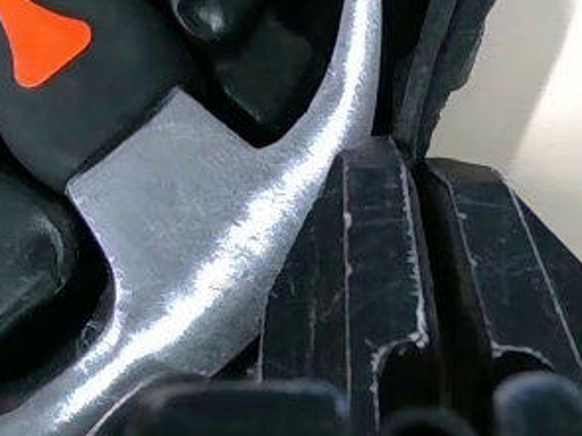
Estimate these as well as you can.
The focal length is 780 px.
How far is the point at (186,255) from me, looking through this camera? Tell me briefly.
Depth: 111 millimeters.

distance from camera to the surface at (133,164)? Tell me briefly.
116 millimeters or so.

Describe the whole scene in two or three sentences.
This is a close-up of a curved silver metal piece lying among dark, rounded black shapes, with a bright orange patch in the upper left corner. Black tapered parts with a narrow slot between them rise from the lower right. A pale, plain surface is visible in the upper right.

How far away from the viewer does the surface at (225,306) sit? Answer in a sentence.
It's roughly 109 millimeters from the lens.

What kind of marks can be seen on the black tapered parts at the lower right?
Pale scratches and worn edges

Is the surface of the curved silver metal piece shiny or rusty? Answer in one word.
Shiny

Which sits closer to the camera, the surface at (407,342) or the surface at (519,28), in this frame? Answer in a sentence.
It's the surface at (407,342).

